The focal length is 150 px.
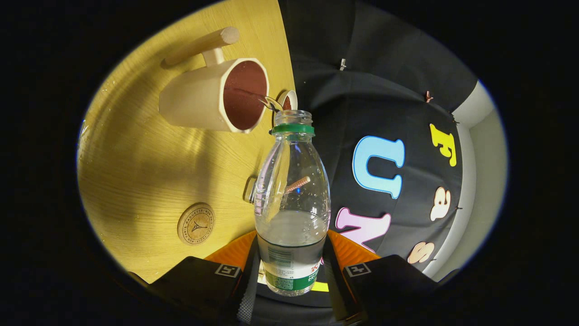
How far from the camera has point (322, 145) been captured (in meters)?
0.73

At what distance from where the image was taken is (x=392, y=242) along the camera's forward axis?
1.863 ft

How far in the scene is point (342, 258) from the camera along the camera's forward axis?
0.269 ft

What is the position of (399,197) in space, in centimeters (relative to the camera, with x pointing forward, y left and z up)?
(61.7, -55.3, -16.9)

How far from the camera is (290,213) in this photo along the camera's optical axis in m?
0.10

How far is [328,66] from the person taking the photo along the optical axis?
0.74 meters

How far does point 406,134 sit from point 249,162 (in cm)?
88.8

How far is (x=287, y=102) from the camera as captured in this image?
551 millimetres

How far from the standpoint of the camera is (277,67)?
42.8 cm

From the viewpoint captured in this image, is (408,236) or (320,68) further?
(320,68)

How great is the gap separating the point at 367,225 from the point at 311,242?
26.12 inches

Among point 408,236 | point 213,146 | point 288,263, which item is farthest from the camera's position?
point 408,236

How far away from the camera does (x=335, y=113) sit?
0.77 meters

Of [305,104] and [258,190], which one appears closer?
[258,190]

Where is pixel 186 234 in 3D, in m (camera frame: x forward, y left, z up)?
(0.200, 0.206, -0.144)

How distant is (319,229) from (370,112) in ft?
2.95

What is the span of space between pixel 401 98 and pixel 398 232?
1007 mm
